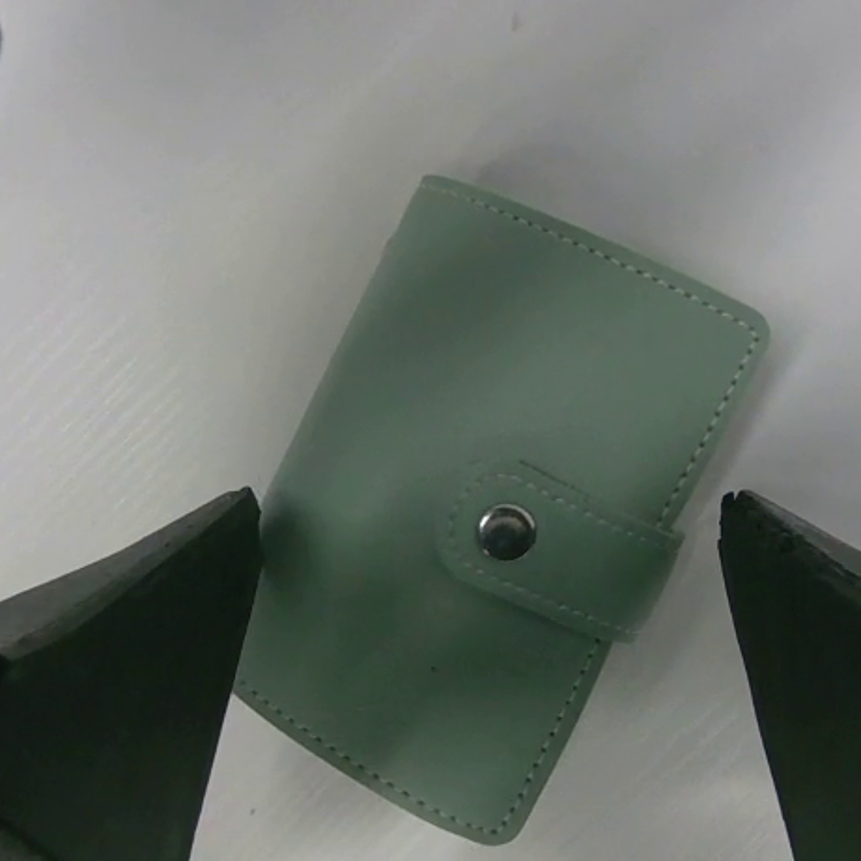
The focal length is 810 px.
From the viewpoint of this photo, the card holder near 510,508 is 132 mm away.
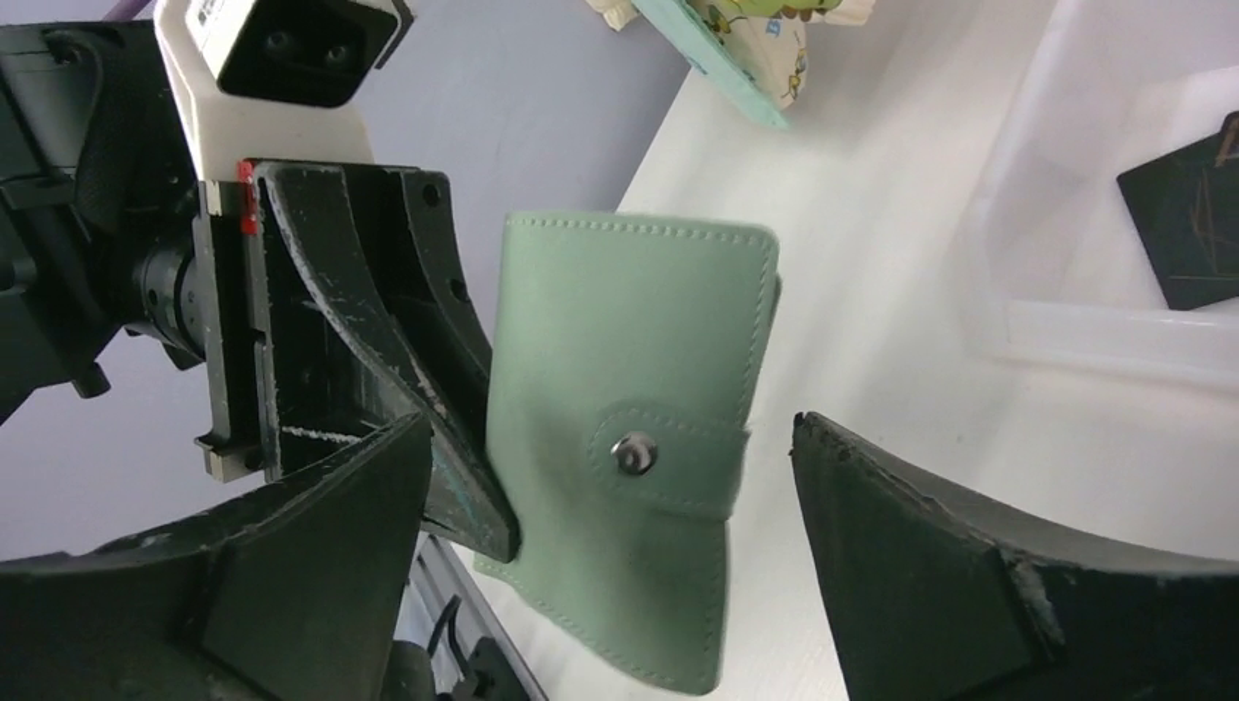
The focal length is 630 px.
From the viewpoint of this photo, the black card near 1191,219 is 278 mm away.
